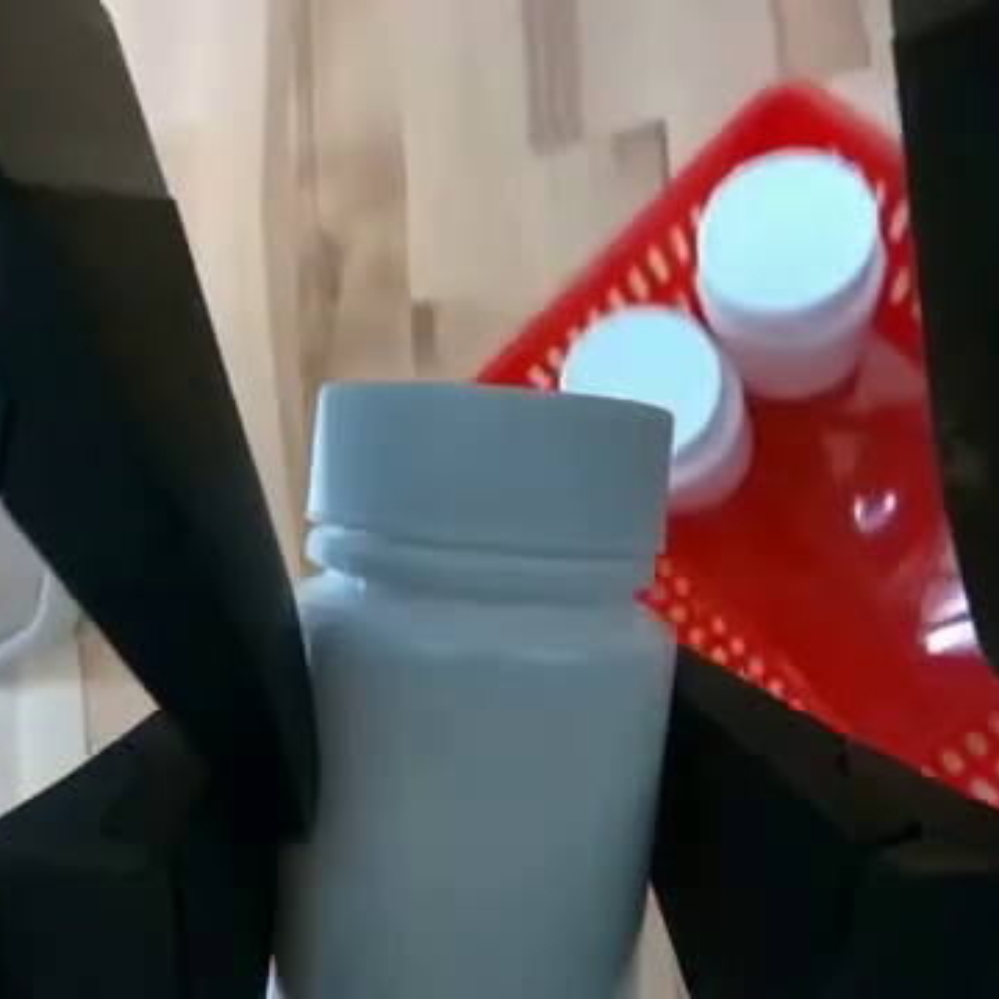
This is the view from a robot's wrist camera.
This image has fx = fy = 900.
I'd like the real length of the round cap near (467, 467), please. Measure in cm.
3.5 cm
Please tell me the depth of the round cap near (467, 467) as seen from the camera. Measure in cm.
8.3 cm
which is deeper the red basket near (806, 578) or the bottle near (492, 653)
The red basket
